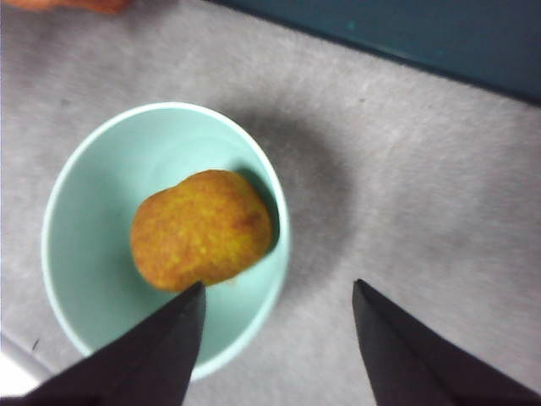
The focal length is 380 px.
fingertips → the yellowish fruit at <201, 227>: 6 cm.
